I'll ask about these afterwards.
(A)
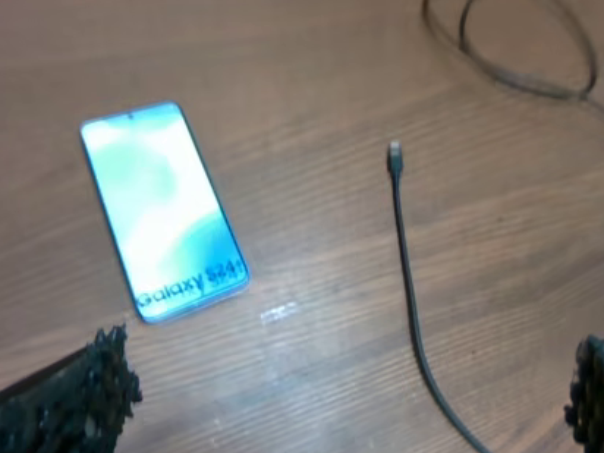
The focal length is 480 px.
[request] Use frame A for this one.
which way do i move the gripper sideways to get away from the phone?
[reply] Right.
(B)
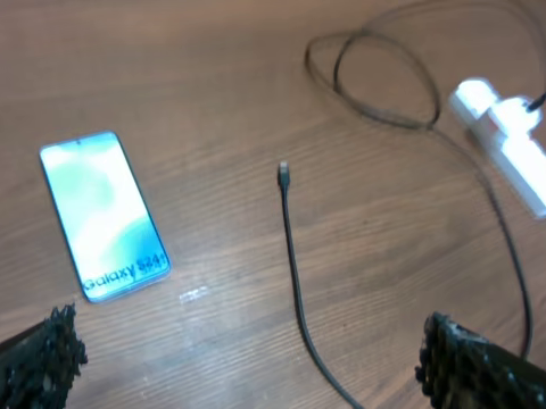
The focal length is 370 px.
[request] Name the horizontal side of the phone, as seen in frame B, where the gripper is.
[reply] Right.
